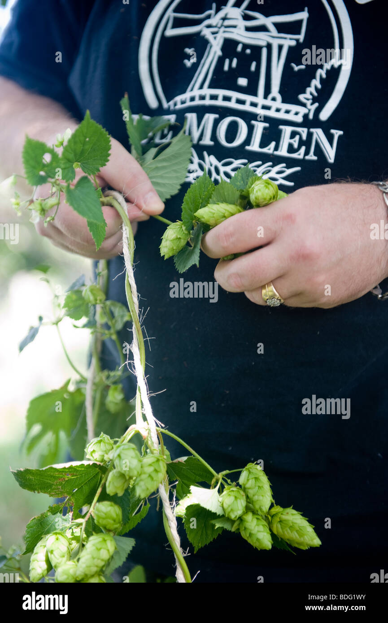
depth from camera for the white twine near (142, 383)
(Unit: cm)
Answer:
37.4
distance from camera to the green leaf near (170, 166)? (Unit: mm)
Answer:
528
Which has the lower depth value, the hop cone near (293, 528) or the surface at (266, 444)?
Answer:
hop cone near (293, 528)
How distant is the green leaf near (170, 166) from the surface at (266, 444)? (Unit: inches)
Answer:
12.1
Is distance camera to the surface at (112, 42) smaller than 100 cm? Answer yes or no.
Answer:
yes
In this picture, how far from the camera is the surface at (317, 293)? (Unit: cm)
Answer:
50.1
